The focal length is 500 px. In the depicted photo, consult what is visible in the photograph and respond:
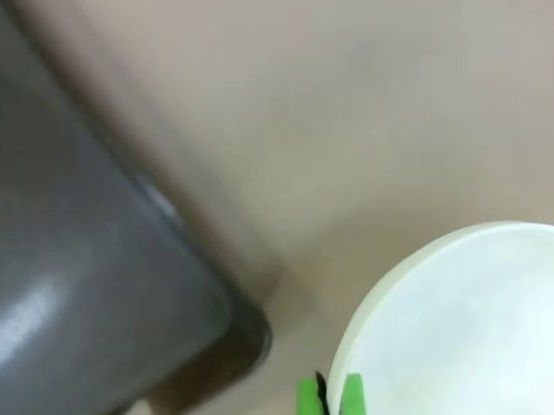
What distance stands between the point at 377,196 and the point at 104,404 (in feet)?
0.641

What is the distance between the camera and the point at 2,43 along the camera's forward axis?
0.215 metres

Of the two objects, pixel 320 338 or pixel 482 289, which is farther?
pixel 320 338

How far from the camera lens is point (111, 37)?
0.223 metres

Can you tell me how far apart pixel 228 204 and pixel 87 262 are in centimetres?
8.1

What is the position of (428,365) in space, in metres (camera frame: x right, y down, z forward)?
(0.048, 0.050, 0.149)

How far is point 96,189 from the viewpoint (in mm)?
236

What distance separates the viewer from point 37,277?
245mm

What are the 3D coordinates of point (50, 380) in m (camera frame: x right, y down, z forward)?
(-0.134, 0.100, 0.259)

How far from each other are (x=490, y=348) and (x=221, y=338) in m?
0.152

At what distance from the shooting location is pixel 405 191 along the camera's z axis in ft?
0.806

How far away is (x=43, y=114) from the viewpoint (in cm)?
22.5

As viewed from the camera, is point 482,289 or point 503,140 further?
point 503,140

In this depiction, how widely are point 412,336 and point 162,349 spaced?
6.25 inches

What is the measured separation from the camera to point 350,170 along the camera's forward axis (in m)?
0.243

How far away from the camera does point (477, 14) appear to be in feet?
0.731

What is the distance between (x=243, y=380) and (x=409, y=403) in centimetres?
13.8

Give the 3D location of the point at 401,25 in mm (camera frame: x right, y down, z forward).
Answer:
(59, -88, 225)

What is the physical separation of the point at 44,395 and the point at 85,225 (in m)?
0.113

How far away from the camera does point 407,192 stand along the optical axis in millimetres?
246
